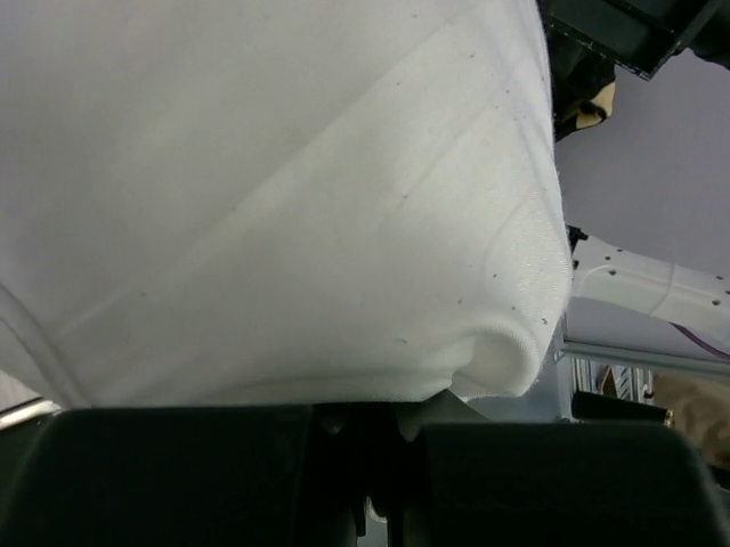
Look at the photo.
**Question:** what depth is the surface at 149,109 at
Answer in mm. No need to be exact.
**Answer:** 97 mm

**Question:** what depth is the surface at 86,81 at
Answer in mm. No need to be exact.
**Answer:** 96 mm

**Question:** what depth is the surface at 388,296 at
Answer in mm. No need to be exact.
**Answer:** 100 mm

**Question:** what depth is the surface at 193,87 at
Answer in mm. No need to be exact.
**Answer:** 98 mm

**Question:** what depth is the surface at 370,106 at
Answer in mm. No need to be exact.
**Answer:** 95 mm

